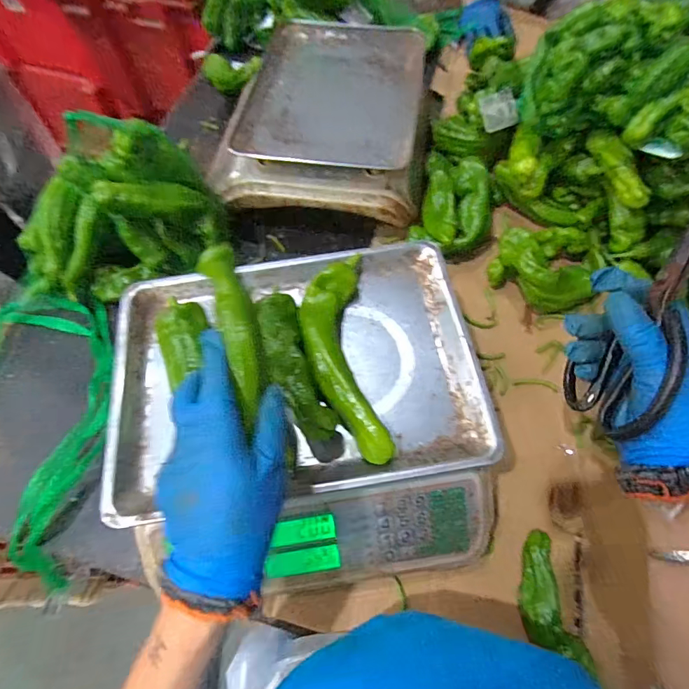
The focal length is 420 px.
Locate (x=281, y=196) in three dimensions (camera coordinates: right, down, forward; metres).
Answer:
(-0.086, -0.200, 0.571)

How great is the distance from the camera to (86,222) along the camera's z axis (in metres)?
0.528

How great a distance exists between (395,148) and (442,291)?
9.48 inches

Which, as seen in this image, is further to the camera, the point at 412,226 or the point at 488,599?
the point at 412,226

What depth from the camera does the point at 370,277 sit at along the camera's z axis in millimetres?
457

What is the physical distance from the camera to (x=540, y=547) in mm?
408

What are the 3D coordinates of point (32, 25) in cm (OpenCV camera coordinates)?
(-80.6, -82.4, 109.2)

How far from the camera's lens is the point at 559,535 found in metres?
0.436

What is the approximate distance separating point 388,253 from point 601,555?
0.380m

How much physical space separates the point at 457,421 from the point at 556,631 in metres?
0.197

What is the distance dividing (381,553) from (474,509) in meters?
0.095

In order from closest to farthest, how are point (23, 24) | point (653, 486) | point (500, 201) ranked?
point (653, 486) < point (500, 201) < point (23, 24)

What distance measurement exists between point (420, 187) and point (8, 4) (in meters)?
1.187

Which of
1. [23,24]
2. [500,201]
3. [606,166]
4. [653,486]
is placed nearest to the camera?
[653,486]

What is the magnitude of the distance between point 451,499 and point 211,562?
0.231m

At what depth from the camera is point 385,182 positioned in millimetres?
566

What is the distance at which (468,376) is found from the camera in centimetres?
39.4

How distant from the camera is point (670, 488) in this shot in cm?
26.5

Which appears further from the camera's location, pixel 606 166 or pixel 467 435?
pixel 606 166

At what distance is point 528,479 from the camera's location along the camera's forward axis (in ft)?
1.528

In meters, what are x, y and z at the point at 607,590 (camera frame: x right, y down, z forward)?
(0.256, 0.239, 0.411)

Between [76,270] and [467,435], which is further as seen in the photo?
[76,270]

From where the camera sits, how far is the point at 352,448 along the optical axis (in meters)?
0.376
